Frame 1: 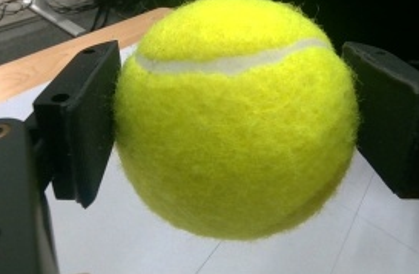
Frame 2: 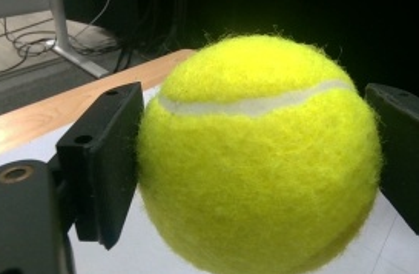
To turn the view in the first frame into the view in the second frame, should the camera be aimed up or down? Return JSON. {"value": "up"}
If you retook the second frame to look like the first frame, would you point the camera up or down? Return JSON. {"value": "down"}
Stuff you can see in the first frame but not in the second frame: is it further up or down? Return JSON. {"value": "down"}
